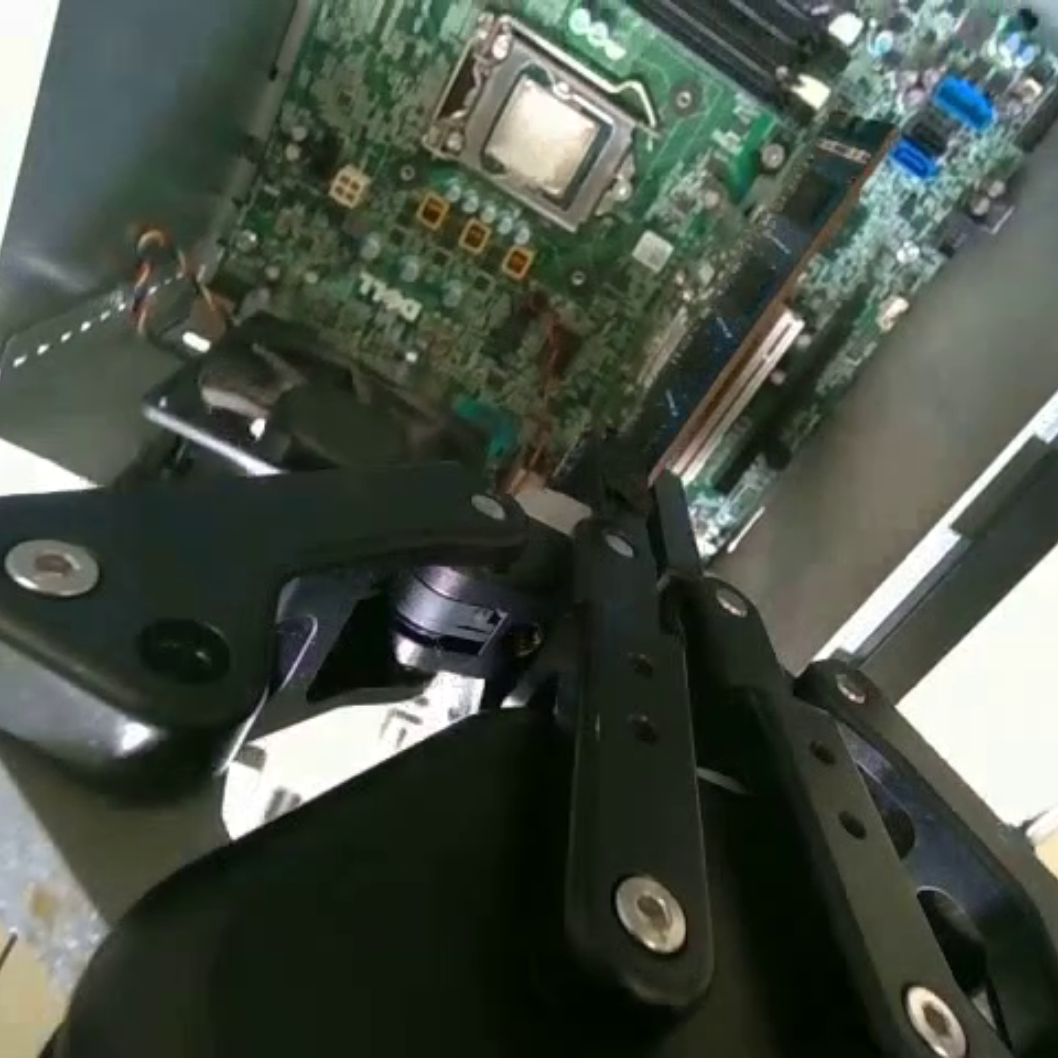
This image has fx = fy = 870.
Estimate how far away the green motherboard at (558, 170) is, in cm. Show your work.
Physical size ≈ 24.9 cm
Endpoints: (291, 71), (906, 300)
Size in the image = sqrt((906 - 291)^2 + (300 - 71)^2) = 656 px
Distance from the camera = focal length * physical size / size in the image = 870 * 24.9 / 656 = 33.0 cm
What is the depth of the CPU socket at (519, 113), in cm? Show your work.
Physical size ≈ 7.2 cm
Endpoints: (452, 79), (630, 171)
Size in the image = sqrt((630 - 452)^2 + (171 - 79)^2) = 200 px
Distance from the camera = focal length * physical size / size in the image = 870 * 7.2 / 200 = 31.3 cm
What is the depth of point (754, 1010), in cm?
6.6
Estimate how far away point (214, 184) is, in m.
0.325
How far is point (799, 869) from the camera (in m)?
0.076
